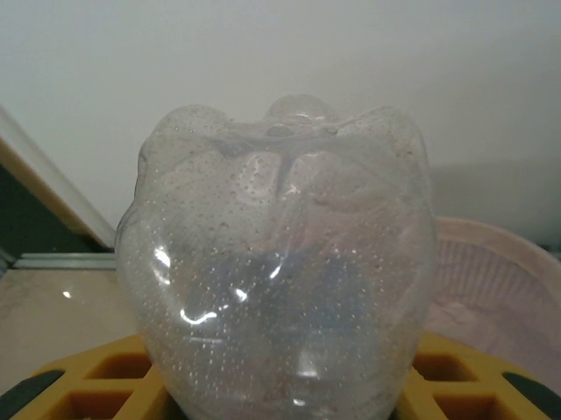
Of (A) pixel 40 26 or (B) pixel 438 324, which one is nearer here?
(B) pixel 438 324

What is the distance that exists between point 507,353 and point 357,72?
0.341 meters

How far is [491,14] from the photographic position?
1.182 ft

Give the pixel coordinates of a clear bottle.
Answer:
(280, 262)

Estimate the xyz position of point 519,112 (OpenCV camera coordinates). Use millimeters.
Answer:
(305, -121, 434)

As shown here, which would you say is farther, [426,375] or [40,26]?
[40,26]

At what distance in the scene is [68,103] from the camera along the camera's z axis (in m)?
0.557

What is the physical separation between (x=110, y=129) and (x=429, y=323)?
55.6 cm

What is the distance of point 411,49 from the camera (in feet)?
1.315

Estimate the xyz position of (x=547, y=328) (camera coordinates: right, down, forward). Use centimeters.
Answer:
(18.3, 8.2, 23.3)

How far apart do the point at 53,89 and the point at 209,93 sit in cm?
26.3

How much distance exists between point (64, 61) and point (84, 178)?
263mm

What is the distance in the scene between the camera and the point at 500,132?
459 mm

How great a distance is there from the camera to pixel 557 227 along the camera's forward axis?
0.565m

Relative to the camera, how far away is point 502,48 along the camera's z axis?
0.382 meters

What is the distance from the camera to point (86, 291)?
2.348 feet

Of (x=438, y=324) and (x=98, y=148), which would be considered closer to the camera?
(x=438, y=324)

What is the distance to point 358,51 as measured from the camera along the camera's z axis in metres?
0.413
